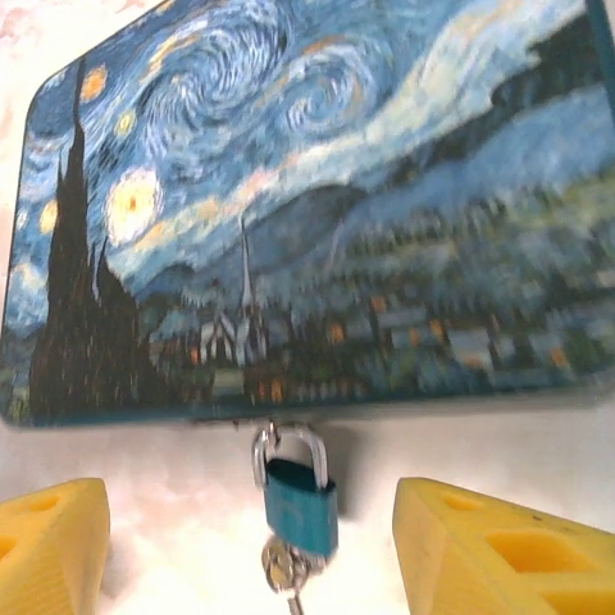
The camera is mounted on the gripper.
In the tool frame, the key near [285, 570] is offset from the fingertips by 1.2 cm to the right, 8.3 cm down and 4.8 cm forward.
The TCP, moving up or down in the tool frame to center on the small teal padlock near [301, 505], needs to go 4.4 cm down.
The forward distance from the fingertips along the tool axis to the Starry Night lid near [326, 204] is 3.7 cm.
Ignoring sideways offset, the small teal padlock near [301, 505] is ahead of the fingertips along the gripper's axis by 4.1 cm.
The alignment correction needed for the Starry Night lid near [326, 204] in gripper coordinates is 1.6 cm to the right and 4.7 cm up.
